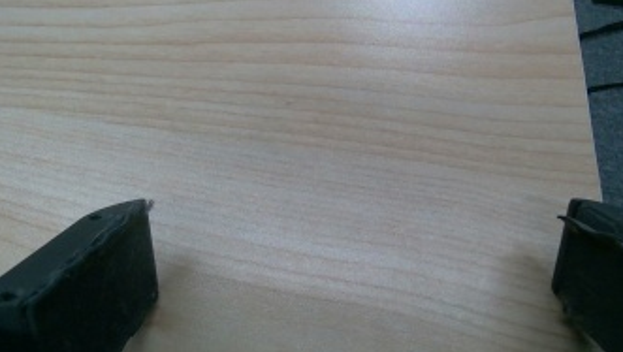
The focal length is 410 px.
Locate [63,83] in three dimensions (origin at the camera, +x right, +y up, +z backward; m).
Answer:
(-0.079, 0.029, -0.131)

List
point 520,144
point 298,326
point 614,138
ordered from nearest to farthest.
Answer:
point 298,326 < point 520,144 < point 614,138

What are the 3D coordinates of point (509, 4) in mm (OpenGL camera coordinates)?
(68, 59, -141)

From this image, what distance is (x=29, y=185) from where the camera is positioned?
11.4 centimetres

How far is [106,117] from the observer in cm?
12.4

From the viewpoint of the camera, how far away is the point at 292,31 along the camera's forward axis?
5.44 inches

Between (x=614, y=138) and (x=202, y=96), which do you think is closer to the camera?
(x=202, y=96)

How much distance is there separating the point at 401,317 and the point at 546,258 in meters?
0.039

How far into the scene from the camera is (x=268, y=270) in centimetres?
10.0

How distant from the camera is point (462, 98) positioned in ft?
0.401

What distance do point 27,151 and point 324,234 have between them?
3.53 inches

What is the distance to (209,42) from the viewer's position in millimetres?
137

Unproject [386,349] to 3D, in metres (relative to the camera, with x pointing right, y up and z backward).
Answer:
(0.017, -0.039, -0.090)

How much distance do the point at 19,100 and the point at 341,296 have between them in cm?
11.5

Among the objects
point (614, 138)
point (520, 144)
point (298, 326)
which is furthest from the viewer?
point (614, 138)

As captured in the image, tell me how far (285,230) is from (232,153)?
2.8cm

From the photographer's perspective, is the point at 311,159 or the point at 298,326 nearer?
the point at 298,326

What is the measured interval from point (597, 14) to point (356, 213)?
119.6 centimetres

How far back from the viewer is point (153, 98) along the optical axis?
127mm

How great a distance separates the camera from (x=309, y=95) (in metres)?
0.125

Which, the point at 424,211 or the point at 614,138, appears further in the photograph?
the point at 614,138

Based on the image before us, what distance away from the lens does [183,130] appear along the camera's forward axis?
120 mm

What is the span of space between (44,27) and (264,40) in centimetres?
7.7
